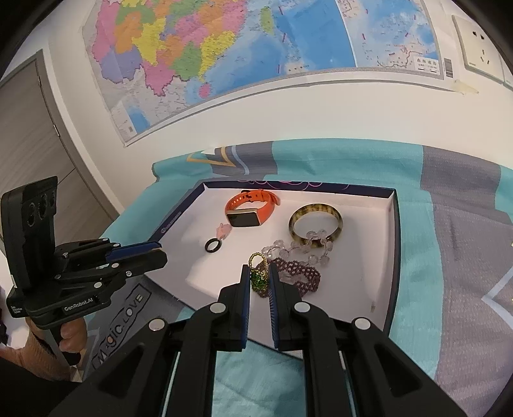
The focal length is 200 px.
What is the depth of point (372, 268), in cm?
15.8
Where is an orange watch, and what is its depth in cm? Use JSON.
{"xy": [243, 217], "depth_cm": 24.4}
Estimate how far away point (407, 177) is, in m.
0.23
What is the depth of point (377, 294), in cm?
14.0
